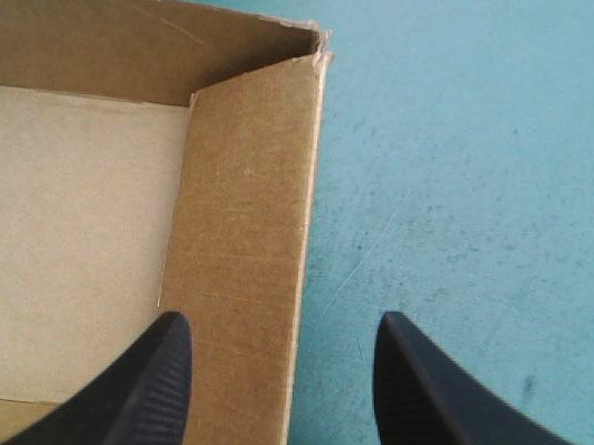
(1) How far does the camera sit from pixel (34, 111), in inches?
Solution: Around 12.4 in.
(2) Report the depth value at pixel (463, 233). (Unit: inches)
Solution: I'd say 12.9 in.
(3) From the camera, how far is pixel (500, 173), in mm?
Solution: 335 mm.
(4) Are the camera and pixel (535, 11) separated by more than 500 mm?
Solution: nope
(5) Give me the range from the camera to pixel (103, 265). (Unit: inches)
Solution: I'd estimate 12.0 in.
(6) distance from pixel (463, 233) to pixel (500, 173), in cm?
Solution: Around 4.3 cm.
